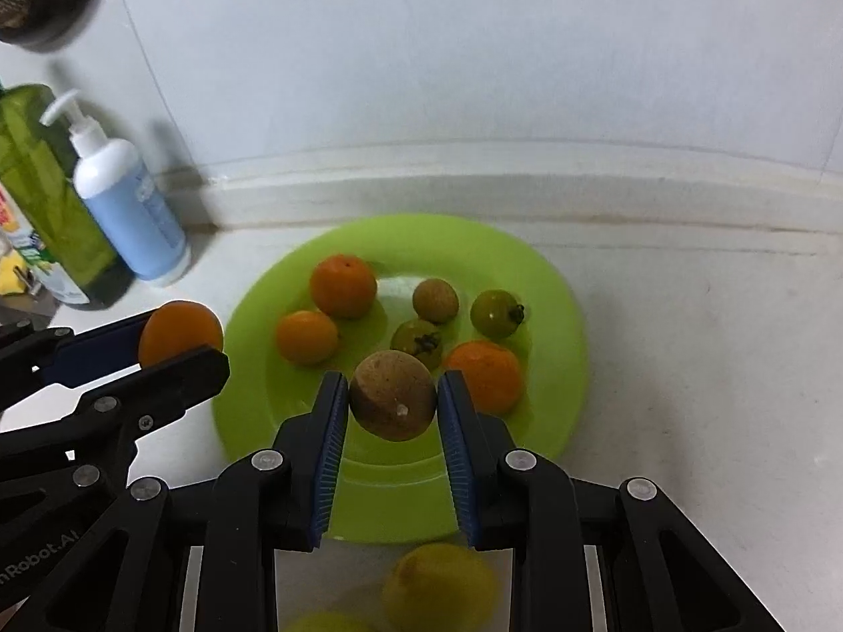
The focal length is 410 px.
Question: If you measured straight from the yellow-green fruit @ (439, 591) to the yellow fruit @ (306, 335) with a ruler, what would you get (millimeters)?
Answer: ~155 mm

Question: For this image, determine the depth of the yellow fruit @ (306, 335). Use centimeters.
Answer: ~23.1 cm

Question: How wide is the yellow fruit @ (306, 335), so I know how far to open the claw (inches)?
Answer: ~1.5 in

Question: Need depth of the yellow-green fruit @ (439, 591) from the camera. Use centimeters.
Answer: ~11.8 cm

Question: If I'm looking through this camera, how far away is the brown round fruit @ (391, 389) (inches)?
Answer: ~4.6 in

